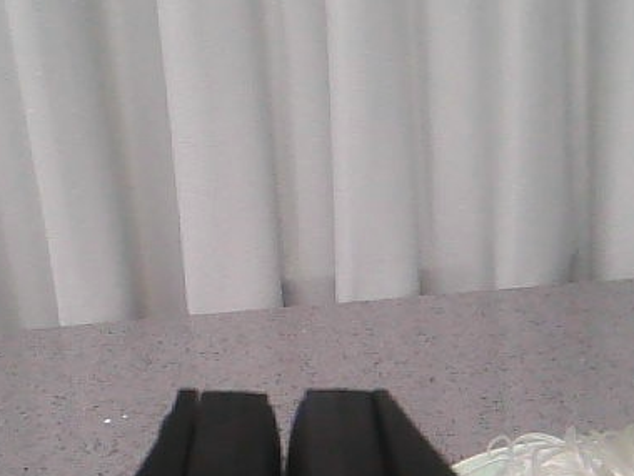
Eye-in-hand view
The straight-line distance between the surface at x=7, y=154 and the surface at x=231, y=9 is 23.9 cm.
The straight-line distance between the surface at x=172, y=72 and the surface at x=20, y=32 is 12.1 cm.
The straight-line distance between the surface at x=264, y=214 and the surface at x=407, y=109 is 15.1 cm.
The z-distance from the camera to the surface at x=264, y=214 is 70.8 cm.
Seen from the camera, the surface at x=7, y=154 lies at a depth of 71.5 cm.
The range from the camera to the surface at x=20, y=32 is 64.1 cm.
